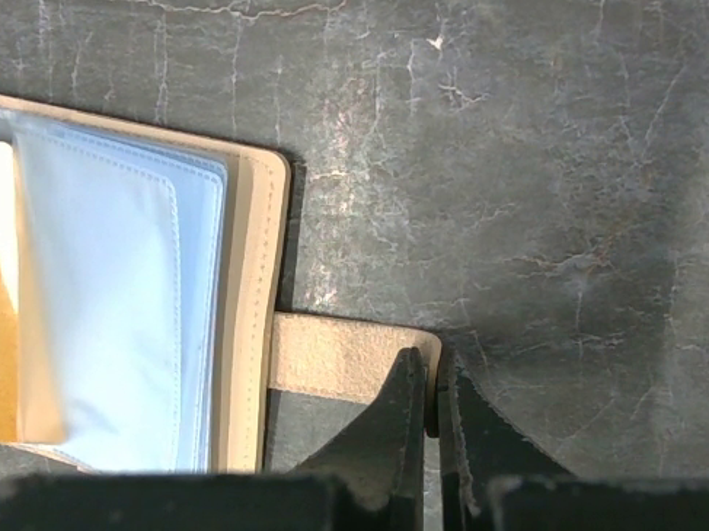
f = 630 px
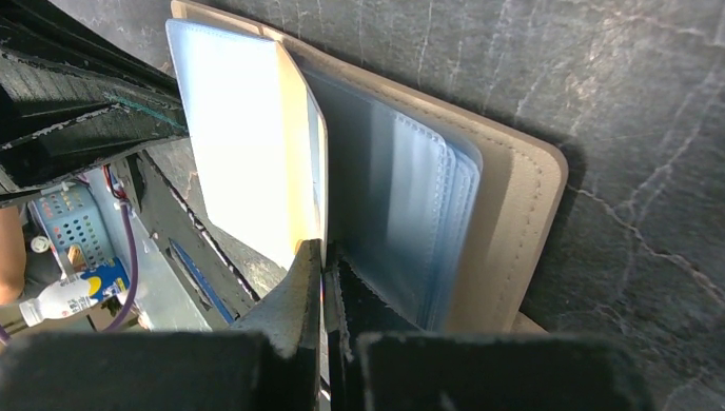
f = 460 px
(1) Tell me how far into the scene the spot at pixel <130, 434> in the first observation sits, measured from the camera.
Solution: About 18.1 centimeters
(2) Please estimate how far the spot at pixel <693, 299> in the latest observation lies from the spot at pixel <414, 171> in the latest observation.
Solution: About 5.5 centimeters
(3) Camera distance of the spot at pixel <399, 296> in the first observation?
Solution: About 15.2 centimeters
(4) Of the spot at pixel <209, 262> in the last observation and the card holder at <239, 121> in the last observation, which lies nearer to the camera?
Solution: The card holder at <239, 121> in the last observation
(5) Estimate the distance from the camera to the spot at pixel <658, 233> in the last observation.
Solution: About 7.7 centimeters
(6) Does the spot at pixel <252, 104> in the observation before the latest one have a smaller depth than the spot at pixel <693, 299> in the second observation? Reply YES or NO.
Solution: NO
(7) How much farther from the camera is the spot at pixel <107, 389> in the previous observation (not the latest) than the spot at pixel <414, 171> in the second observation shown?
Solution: 7.5 centimeters
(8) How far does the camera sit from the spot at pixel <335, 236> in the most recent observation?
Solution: About 14.3 centimeters
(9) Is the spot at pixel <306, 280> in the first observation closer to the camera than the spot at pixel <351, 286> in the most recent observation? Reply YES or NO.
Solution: NO
